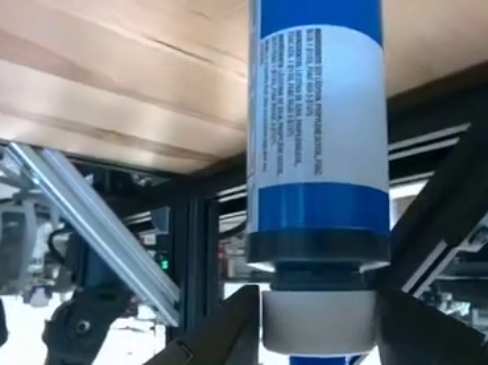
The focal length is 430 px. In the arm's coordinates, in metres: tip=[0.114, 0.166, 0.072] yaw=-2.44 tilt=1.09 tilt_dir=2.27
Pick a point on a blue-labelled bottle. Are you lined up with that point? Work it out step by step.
Blue-labelled bottle: pixel (315, 132)
Spot straight below the gripper: (325, 3)
Error right in the picture: about -0.005 m
Error up in the picture: about 0.021 m, ignoring height (the point only appears below the landing spot because of the viewpoint)
Picture right, in the arm's axes = (cos(yaw), sin(yaw)) = (cos(-2.44), sin(-2.44)) = (-0.764, -0.645)
Picture up, in the arm's axes = (-sin(yaw), cos(yaw)) = (0.645, -0.764)
Move = error right * picture right + error up * picture up = -0.005 * (-0.764, -0.645) + 0.021 * (0.645, -0.764) = (0.017, -0.013) m
Target = tip + move = (0.114, 0.166) + (0.017, -0.013) = (0.131, 0.153) m
Length of the move = sqrt(0.017^2 + (-0.013)^2) = 0.021 m
Lined up (within 0.02 m)? 0.021 >= 0.02, so no
